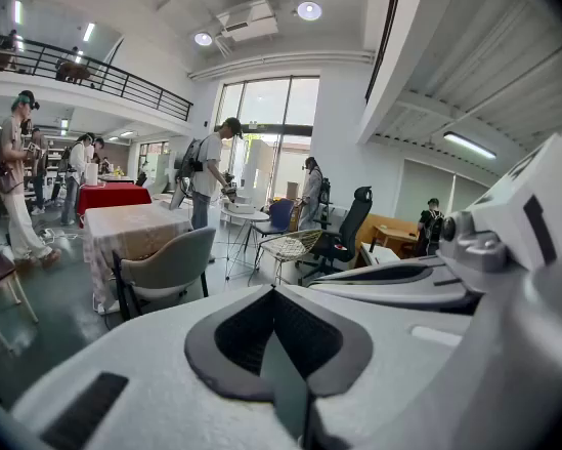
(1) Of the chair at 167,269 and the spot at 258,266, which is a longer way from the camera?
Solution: spot at 258,266
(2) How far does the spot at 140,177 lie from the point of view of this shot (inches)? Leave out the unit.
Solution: 155.6
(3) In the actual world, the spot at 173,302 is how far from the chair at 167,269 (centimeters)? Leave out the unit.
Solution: 83.4
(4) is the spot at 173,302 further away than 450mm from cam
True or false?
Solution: true
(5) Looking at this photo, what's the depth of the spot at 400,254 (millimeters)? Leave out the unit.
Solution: 3059
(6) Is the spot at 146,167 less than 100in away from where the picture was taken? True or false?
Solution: false
